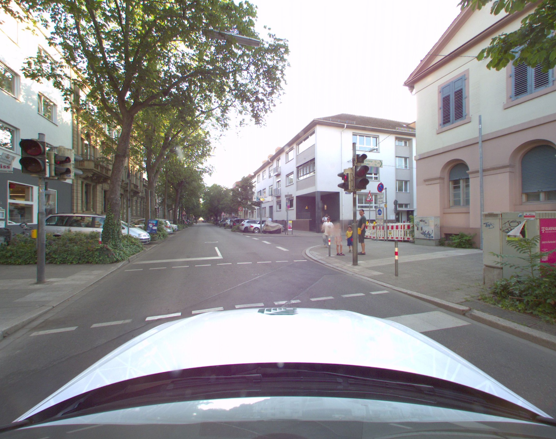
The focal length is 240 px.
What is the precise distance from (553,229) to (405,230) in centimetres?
1015

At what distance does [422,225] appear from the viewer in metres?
12.0

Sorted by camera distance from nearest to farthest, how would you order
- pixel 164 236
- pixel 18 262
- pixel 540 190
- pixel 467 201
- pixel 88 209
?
pixel 18 262 → pixel 540 190 → pixel 467 201 → pixel 164 236 → pixel 88 209

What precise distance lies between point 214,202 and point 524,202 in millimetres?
59634

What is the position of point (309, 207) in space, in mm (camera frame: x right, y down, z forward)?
(3706, -1415, 28835)

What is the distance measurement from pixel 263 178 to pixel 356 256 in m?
35.7

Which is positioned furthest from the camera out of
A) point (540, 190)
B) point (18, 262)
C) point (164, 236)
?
point (164, 236)

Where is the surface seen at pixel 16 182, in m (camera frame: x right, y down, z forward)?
(-13.49, -1.89, 12.07)

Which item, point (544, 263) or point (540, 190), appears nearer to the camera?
point (544, 263)

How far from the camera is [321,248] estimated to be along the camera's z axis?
37.9 feet

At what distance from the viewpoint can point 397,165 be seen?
26.8 m

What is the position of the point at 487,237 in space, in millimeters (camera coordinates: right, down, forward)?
(4282, 374, 4981)

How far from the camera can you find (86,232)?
36.7 feet

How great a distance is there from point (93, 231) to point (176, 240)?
19.6 feet

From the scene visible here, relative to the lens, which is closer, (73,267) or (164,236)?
(73,267)

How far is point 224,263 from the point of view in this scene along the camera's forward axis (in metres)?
7.99

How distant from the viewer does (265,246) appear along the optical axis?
12.5 m

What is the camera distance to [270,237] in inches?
705

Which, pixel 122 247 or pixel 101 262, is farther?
pixel 122 247

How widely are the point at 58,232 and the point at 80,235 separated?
2.03m

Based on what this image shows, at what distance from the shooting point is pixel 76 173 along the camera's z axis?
5.95m

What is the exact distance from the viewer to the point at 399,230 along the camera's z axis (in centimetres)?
1431

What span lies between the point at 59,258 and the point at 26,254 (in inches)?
36.6
